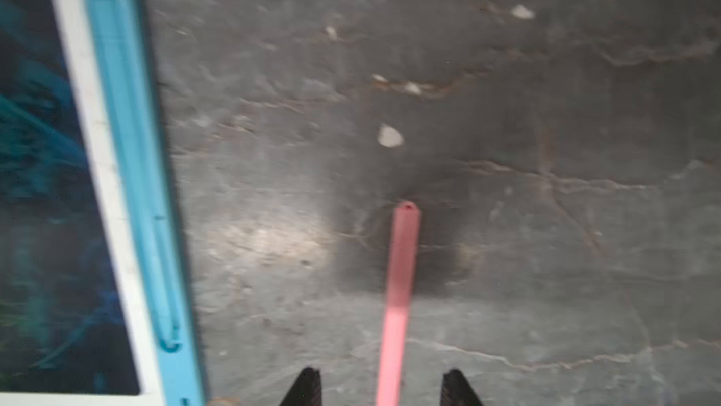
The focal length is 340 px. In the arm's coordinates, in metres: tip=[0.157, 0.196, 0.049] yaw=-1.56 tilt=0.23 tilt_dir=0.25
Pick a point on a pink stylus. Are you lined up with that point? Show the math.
Pink stylus: at (401, 269)
Spot straight below the gripper: (397, 300)
Gap right in the picture ~ 0.001 m
Gap up in the picture ~ 0.012 m
Picture right, in the arm's axes = (cos(yaw), sin(yaw)) = (cos(-1.56), sin(-1.56)) = (0.011, -1.000)
Picture up, in the arm's axes = (-sin(yaw), cos(yaw)) = (1.000, 0.011)
Move = gap right * picture right + gap up * picture up = 0.001 * (0.011, -1.000) + 0.012 * (1.000, 0.011) = (0.012, -0.001) m
New position = tip + move = (0.157, 0.196) + (0.012, -0.001) = (0.169, 0.195) m
Distance to move = sqrt(0.012**2 + (-0.001)**2) = 0.012 m
Lined up (within 0.02 m)? 0.012 < 0.02, so yes
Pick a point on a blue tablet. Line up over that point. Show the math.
Blue tablet: at (54, 324)
Spot straight below the gripper: (397, 300)
Gap right in the picture ~ -0.141 m
Gap up in the picture ~ -0.013 m
Picture right, in the arm's axes = (cos(yaw), sin(yaw)) = (cos(-1.56), sin(-1.56)) = (0.011, -1.000)
Picture up, in the arm's axes = (-sin(yaw), cos(yaw)) = (1.000, 0.011)
Move = gap right * picture right + gap up * picture up = -0.141 * (0.011, -1.000) + (-0.013) * (1.000, 0.011) = (-0.015, 0.141) m
New position = tip + move = (0.157, 0.196) + (-0.015, 0.141) = (0.142, 0.337) m
Distance to move = sqrt((-0.015)**2 + 0.141**2) = 0.142 m
Lined up already (within 0.02 m)? 0.142 >= 0.02, so no
